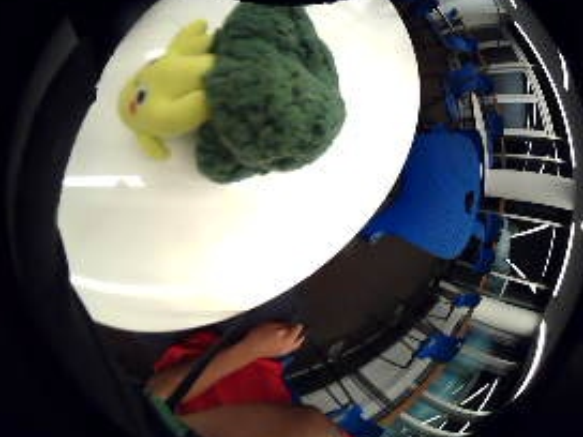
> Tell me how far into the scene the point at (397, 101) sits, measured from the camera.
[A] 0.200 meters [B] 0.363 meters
A
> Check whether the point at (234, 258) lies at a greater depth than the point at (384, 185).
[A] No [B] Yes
A
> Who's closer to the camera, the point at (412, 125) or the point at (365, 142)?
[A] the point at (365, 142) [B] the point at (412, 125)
A
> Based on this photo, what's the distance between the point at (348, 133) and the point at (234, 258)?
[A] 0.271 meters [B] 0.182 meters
B
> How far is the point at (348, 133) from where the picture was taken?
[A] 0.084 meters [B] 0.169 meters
B
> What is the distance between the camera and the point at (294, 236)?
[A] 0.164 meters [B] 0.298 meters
A
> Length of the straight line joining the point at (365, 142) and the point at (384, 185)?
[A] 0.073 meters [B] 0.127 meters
A
